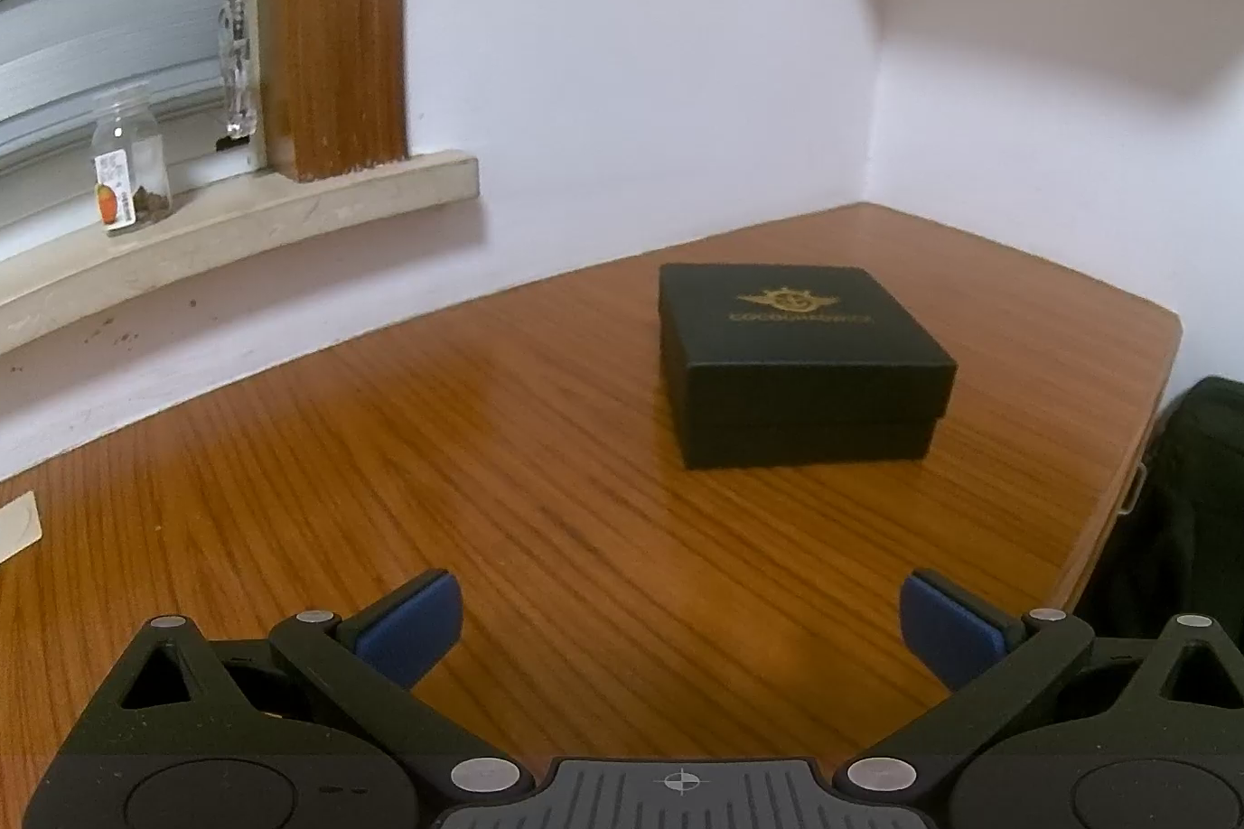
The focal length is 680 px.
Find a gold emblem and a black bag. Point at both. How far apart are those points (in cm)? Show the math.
Gold emblem: pixel (783, 297), depth ≈ 35.6 cm
Black bag: pixel (1200, 574), depth ≈ 42.9 cm
Offset across the image ≈ 42.8 cm
Depth offset = 42.9 - 35.6 = 7.3 cm
Distance = √(offset across the image² + depth offset²) = √(42.8² + 7.3²) = 43.4 cm
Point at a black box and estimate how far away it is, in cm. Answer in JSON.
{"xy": [783, 367], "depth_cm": 29.6}
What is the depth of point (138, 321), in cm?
30.7
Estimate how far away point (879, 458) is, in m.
0.332
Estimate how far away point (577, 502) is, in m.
0.298
